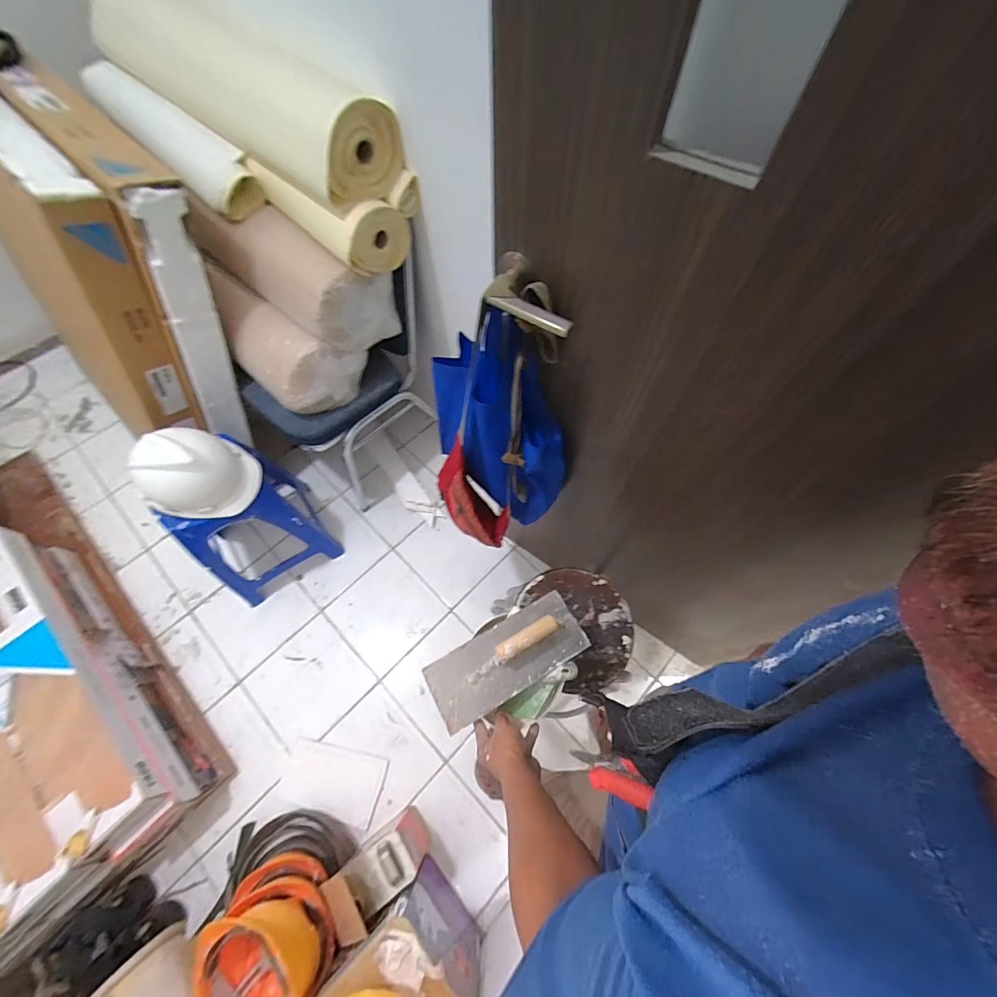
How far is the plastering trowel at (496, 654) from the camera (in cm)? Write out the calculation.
Endpoints: (436, 707), (571, 614)
Actual size ≈ 26.1 cm
Apparent size = √((571 - 436)² + (707 - 614)²) = 164 px
Focal length ≈ 420 px
Distance = focal length × actual size / apparent size = 420 × 26.1 / 164 = 66.8 cm
